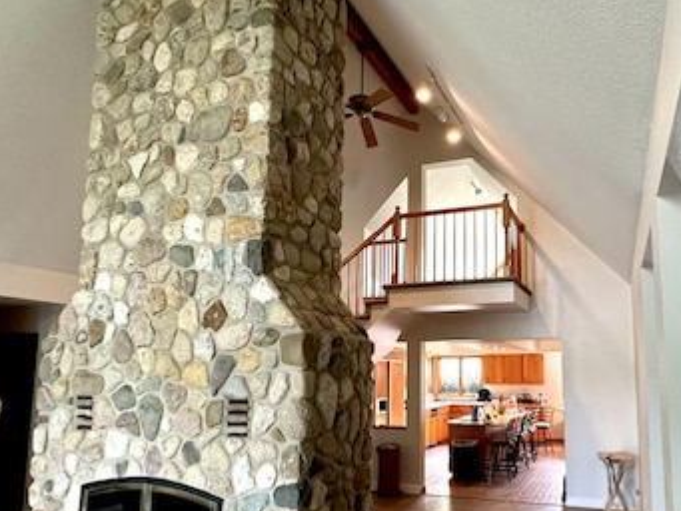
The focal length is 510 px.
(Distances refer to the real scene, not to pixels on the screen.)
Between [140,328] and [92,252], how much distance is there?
72cm

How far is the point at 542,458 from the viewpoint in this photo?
9.73 metres

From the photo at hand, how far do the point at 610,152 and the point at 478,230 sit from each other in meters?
5.23

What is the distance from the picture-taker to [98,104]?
162 inches

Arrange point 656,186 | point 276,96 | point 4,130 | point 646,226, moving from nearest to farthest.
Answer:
1. point 656,186
2. point 646,226
3. point 276,96
4. point 4,130

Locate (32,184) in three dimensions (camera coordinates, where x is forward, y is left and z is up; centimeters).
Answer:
(540, 268, 58)

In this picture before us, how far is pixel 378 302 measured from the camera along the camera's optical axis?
6.90m

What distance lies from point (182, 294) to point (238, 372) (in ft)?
2.04

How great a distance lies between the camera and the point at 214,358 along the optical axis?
119 inches

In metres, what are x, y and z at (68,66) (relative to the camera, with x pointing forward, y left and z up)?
(4.85, 2.09, 1.47)

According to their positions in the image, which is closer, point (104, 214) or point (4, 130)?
point (104, 214)

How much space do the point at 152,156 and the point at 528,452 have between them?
9.26m

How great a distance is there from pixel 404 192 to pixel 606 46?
23.9 ft

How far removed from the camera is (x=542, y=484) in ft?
23.3

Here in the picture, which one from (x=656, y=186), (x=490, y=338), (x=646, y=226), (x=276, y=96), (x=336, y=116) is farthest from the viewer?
(x=490, y=338)

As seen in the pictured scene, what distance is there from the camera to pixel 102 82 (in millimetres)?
4127

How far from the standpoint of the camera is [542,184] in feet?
14.4

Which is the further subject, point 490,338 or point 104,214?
point 490,338

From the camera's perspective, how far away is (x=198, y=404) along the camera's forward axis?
119 inches

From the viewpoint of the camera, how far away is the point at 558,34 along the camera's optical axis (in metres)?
1.83

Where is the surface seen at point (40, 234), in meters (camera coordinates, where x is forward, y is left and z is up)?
(5.81, 2.85, 0.14)

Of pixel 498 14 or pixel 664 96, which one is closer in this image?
pixel 664 96

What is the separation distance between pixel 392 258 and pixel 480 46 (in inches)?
188
